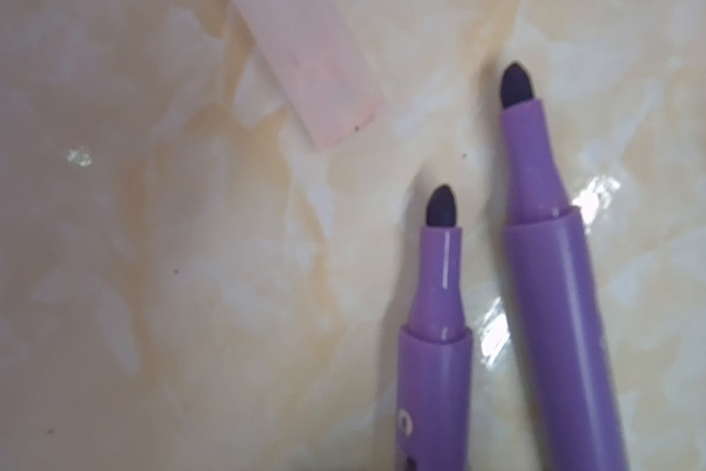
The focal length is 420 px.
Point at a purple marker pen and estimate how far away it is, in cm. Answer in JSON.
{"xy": [433, 340], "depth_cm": 8.0}
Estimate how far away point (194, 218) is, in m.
0.087
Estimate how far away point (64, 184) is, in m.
0.086
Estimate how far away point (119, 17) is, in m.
0.081
